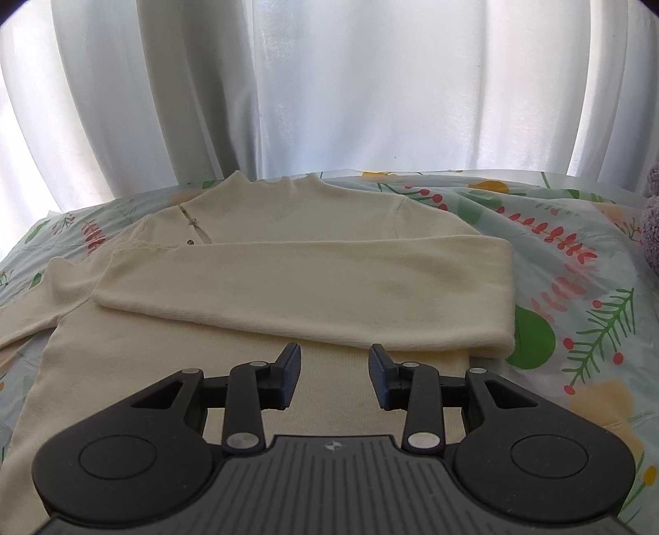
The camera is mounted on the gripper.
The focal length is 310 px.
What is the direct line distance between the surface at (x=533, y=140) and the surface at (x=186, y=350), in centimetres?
About 52.5 cm.

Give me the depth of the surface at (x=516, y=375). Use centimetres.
17.5 cm, roughly.

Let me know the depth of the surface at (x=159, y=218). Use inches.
Depth: 13.9 in.

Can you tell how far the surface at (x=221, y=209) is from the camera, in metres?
0.355 m, roughly.

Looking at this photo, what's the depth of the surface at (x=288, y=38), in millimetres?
Approximately 312 mm.

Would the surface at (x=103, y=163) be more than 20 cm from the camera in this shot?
Yes.

